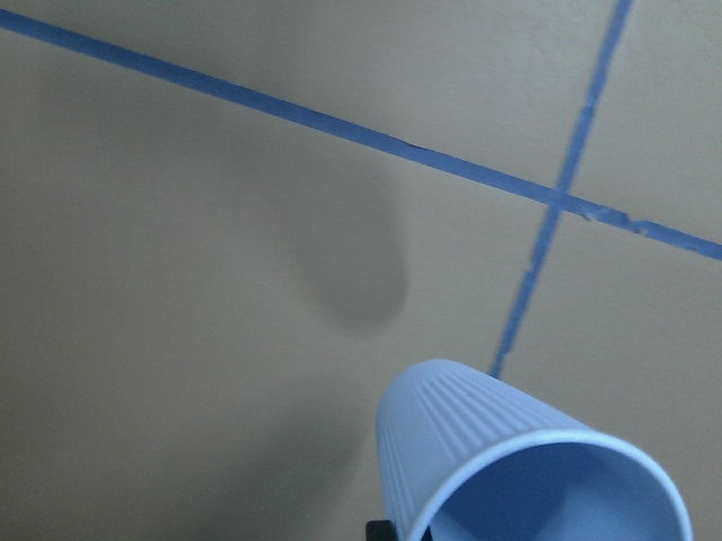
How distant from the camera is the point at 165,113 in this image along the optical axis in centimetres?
30.9

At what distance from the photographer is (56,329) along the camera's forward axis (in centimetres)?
31.9

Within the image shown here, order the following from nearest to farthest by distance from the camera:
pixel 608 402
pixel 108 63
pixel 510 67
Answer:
pixel 108 63 → pixel 510 67 → pixel 608 402

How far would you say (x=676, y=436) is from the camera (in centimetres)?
36.5

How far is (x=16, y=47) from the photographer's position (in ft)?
0.98

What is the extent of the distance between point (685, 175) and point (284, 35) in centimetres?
27.0

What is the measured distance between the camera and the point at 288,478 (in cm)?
34.3

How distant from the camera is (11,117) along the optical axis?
302 millimetres

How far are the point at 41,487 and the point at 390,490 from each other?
0.26 m

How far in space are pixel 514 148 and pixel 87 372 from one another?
30.0 cm

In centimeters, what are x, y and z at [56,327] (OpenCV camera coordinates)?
(-18.5, 3.3, 31.8)

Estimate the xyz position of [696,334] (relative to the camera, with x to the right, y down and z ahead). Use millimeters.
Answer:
(229, 41, 357)

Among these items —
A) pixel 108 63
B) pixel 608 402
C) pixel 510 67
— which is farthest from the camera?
pixel 608 402

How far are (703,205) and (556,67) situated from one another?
0.445 feet

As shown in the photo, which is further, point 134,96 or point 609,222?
point 609,222

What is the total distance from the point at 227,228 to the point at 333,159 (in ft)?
0.25

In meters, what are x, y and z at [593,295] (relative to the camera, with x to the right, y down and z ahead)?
(0.154, 0.015, 0.347)

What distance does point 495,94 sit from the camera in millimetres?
325

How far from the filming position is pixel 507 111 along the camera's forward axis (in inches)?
12.87

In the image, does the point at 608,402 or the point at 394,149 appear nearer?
the point at 394,149

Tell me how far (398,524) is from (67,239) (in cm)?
25.9

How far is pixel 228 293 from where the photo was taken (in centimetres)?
32.5

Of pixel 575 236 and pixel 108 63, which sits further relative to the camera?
pixel 575 236
